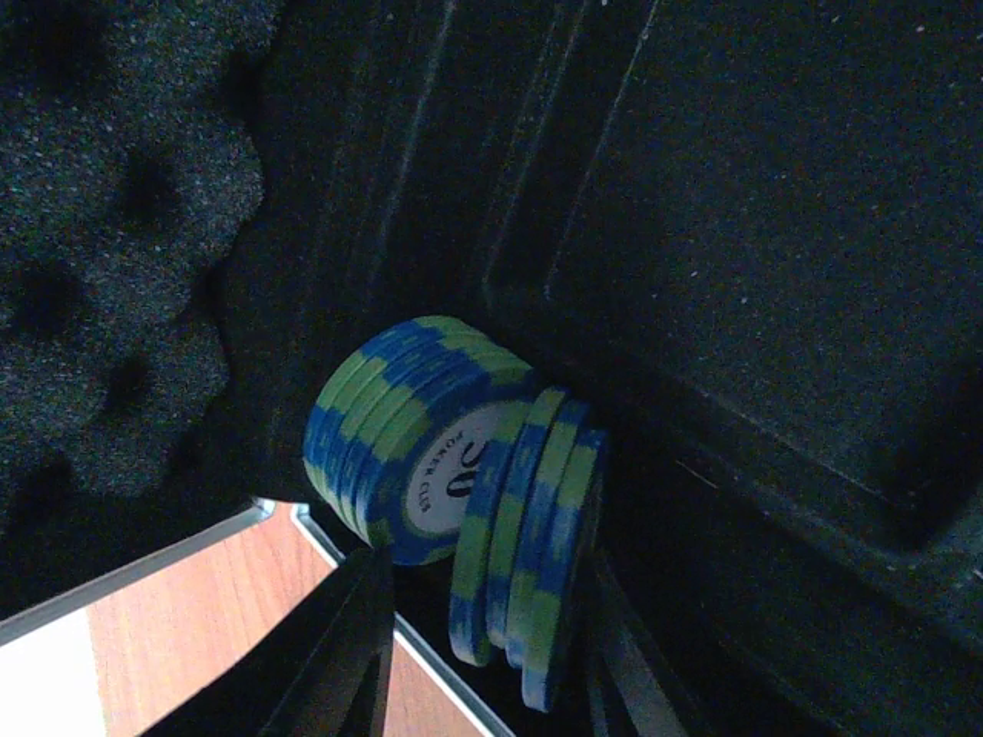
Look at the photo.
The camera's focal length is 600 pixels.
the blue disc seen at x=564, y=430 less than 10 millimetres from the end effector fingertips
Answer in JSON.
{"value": false}
